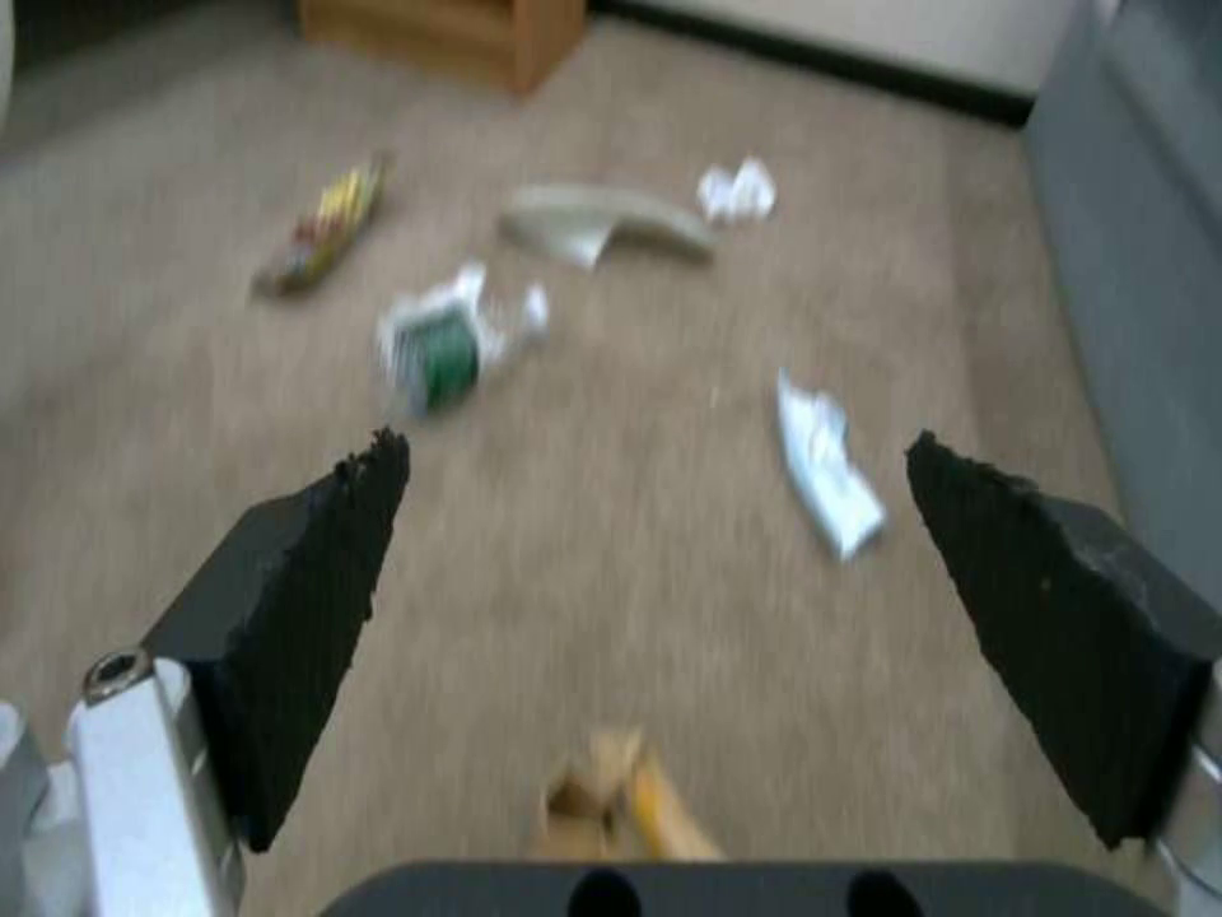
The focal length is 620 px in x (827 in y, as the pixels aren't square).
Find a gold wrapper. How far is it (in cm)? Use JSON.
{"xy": [323, 223], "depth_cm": 69.1}
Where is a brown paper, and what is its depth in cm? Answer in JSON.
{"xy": [624, 796], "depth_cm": 32.4}
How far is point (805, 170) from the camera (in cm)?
91.8
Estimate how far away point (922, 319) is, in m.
0.72
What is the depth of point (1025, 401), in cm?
65.3
